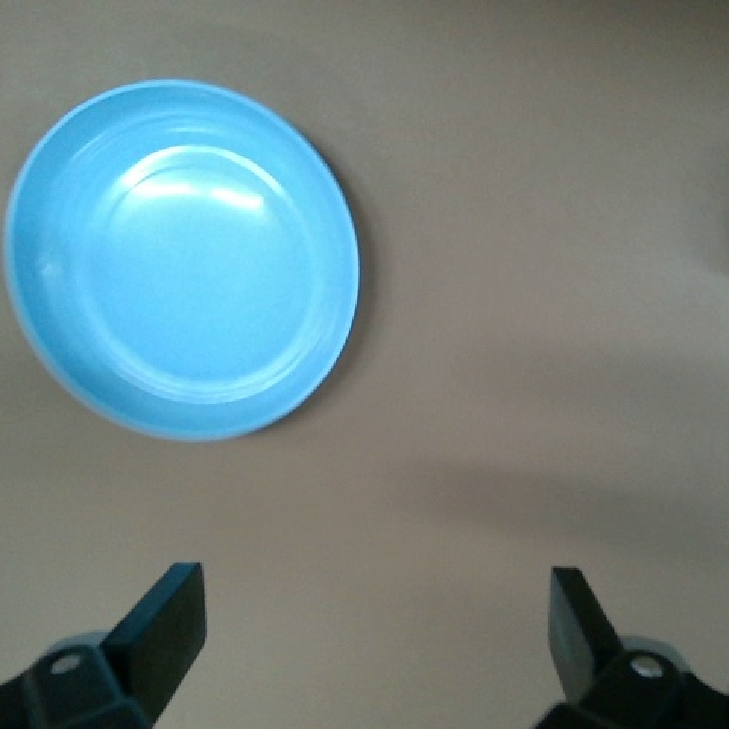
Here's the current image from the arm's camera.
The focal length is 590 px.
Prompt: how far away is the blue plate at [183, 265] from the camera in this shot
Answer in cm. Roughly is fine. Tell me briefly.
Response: Estimated at 34cm.

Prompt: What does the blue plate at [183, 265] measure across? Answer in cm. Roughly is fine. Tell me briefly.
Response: It's about 20cm across.

